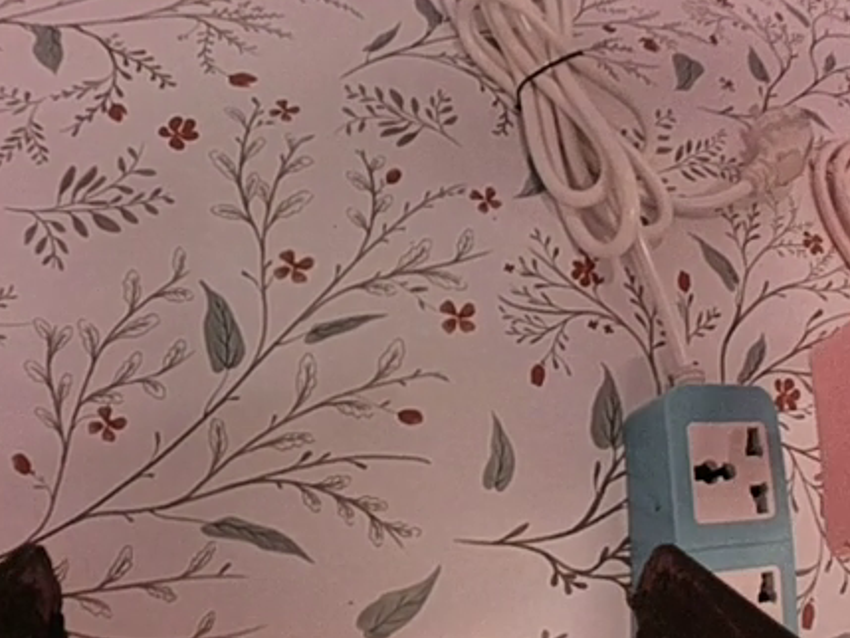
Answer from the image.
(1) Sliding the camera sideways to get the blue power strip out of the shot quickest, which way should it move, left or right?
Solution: left
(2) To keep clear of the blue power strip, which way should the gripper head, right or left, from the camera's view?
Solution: left
